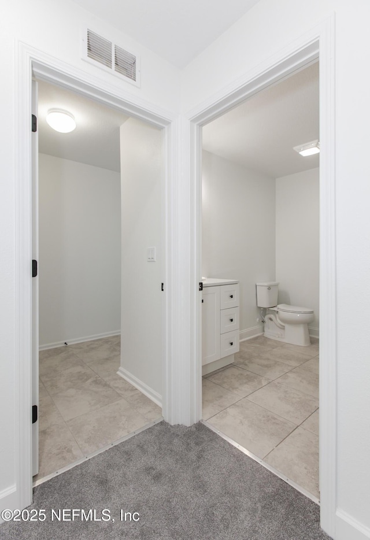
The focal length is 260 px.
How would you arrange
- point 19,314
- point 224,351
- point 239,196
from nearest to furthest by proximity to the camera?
point 19,314 < point 224,351 < point 239,196

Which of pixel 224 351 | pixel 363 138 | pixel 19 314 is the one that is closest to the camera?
pixel 363 138

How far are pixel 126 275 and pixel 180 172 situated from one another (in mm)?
1186

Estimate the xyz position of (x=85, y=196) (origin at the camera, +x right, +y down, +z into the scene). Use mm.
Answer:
(-1416, -1044, 3715)

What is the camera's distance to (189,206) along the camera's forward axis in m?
1.74

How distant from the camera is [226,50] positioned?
151 centimetres

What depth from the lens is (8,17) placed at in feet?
3.72

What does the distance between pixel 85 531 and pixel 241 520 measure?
67cm

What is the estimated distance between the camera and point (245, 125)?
2.56 m

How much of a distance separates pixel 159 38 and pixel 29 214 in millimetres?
1310

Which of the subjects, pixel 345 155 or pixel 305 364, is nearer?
pixel 345 155

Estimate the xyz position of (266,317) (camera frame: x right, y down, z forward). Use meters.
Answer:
(1.22, 0.71, 3.89)

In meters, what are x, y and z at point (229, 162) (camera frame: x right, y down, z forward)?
(0.59, -1.45, 3.50)

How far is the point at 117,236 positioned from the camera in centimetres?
406

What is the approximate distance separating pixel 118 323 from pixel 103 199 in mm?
1918

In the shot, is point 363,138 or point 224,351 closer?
point 363,138

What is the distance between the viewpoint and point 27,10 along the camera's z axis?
3.89 feet

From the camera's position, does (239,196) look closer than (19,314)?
No

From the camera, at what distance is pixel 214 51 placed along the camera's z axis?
62.3 inches

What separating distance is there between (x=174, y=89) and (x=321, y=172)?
1234 mm

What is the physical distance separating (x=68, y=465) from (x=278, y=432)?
4.29 feet

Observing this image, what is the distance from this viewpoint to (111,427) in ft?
5.88

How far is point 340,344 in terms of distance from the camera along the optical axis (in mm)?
1039
